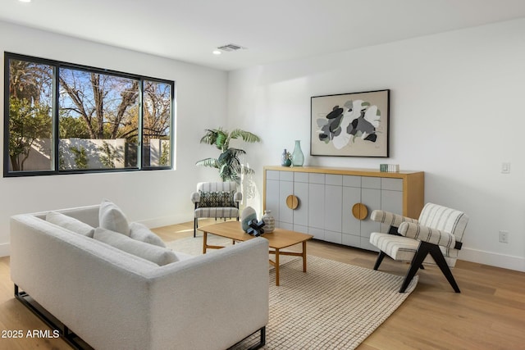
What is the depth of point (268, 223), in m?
3.584
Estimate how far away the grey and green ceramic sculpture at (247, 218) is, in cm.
353.9
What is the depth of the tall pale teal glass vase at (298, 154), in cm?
517.6
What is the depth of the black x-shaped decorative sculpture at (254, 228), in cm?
348.2
